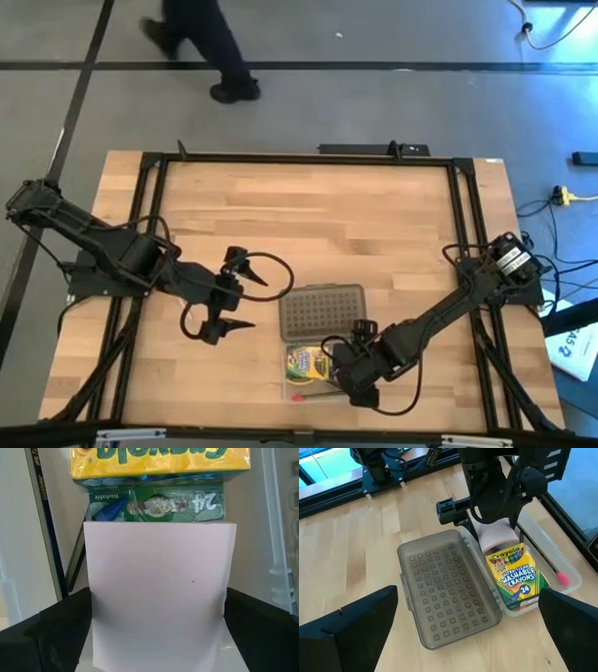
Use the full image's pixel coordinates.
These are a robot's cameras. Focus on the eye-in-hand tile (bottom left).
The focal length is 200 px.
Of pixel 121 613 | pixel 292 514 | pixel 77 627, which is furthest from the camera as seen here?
pixel 292 514

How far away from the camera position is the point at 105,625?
0.336 ft

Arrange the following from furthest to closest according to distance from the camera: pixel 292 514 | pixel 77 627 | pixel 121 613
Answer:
pixel 292 514 > pixel 121 613 > pixel 77 627

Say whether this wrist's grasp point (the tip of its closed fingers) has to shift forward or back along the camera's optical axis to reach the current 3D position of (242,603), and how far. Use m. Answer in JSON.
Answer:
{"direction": "back", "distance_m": 0.022}

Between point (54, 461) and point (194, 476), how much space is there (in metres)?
0.092

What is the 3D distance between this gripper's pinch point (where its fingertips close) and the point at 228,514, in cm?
6.3

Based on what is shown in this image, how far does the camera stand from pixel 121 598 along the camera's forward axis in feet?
0.316

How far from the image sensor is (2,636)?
52mm

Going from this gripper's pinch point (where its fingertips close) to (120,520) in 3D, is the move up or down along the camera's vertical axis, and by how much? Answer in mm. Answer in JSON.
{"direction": "up", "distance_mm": 40}

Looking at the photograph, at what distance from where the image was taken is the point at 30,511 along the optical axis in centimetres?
12.9

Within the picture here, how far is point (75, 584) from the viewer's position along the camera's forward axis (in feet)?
0.421

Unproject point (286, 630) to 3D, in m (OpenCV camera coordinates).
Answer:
(0.043, 0.022, 0.065)

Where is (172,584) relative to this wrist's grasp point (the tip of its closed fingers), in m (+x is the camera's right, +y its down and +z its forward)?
(0.005, -0.008, -0.017)

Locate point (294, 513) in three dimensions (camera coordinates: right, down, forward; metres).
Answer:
(0.083, -0.027, 0.119)

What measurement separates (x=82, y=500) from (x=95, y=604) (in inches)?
2.67

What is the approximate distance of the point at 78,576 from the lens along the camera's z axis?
12.8cm

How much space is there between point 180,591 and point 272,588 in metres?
0.067

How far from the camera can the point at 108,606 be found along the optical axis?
99mm

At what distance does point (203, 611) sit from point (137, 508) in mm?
62

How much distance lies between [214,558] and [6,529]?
13.4cm

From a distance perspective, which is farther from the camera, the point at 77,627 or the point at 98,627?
the point at 98,627

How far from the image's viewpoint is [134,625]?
0.099 m

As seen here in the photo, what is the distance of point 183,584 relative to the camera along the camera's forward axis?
0.092 m

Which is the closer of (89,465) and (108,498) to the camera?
(89,465)

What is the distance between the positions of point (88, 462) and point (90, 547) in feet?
0.118

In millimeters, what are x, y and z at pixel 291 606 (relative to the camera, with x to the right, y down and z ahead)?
(86, 28, 125)

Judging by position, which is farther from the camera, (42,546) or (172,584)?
(42,546)
